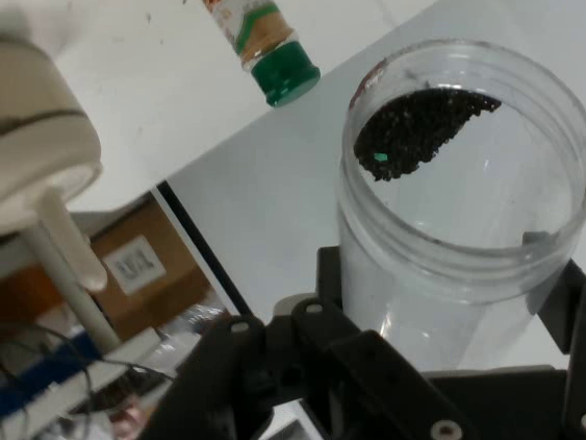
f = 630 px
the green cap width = 3.1 centimetres
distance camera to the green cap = 34.9 centimetres
